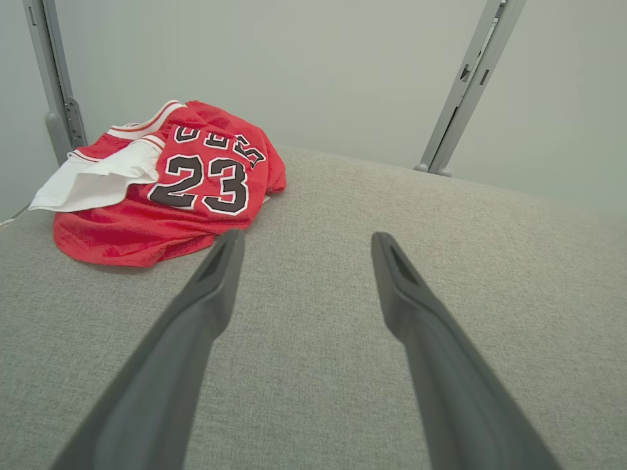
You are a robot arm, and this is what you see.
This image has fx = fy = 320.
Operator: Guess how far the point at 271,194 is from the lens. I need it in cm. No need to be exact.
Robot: 37 centimeters
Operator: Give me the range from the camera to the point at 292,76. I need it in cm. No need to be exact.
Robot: 76 centimeters
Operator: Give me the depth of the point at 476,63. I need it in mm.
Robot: 733 millimeters
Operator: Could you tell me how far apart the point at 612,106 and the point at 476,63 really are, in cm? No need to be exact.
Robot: 37 centimeters
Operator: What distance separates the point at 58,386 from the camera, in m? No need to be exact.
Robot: 0.19 meters
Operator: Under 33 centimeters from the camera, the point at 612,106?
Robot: No
